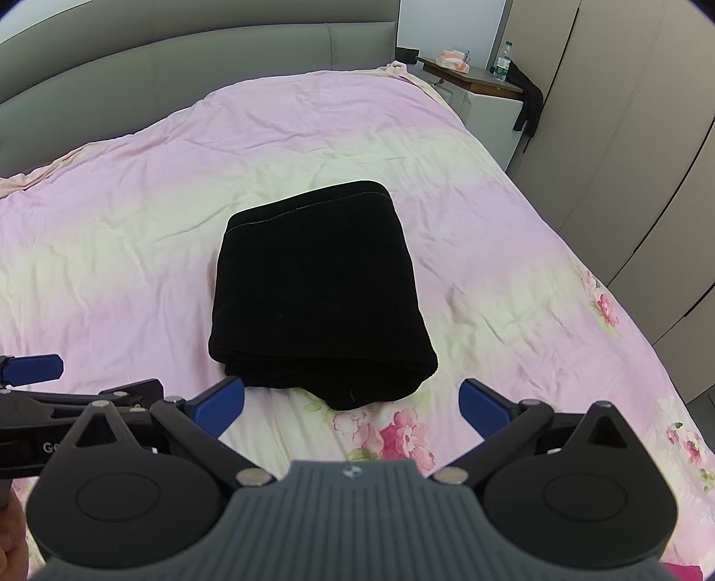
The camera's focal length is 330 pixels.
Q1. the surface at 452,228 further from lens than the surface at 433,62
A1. no

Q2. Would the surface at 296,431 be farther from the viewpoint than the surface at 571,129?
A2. no

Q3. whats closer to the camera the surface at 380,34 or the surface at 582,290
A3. surface at 582,290

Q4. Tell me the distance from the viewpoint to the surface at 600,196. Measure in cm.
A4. 161.9

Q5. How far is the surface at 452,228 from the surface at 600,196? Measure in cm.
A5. 169.6

